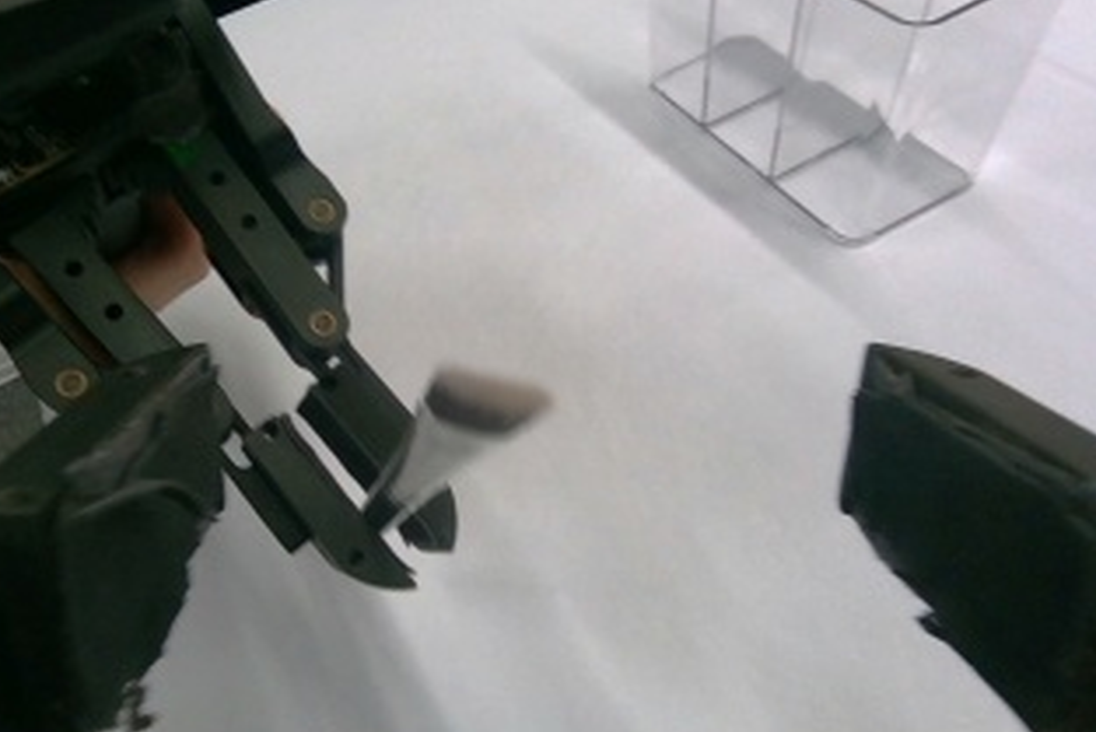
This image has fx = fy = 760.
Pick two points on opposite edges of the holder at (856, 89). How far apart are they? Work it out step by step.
Actual size ≈ 13.6 cm
Edges: (653, 87), (1017, 87)
Size in pixels = 1017 - 653 = 364 px
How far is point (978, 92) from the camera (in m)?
0.236
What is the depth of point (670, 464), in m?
0.235
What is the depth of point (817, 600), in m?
0.204
